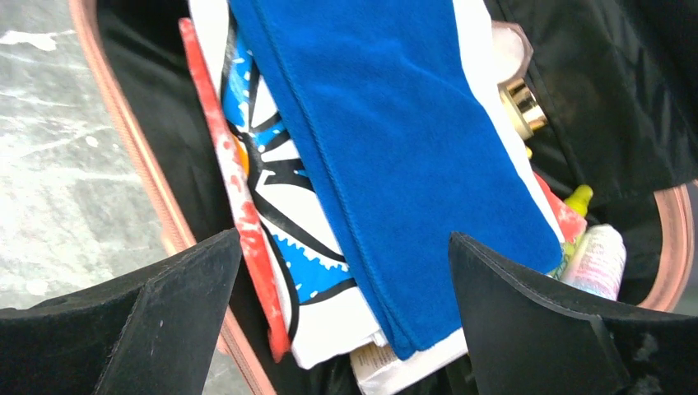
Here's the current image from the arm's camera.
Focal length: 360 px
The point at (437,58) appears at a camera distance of twenty-five centimetres.
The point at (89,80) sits twenty-seven centimetres from the camera.
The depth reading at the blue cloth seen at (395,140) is twenty-three centimetres.
